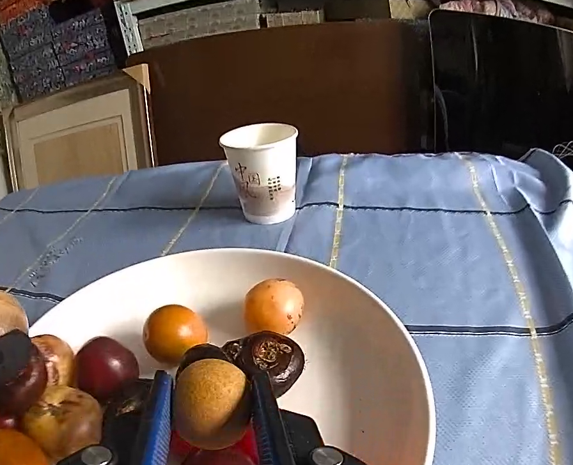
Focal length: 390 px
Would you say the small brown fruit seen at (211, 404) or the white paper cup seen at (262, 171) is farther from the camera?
white paper cup
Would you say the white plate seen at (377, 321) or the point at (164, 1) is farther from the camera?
point at (164, 1)
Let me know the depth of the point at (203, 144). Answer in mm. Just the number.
1223
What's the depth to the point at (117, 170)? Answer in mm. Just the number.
1223
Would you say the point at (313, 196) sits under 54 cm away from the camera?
yes
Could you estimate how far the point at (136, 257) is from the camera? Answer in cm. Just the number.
35.7
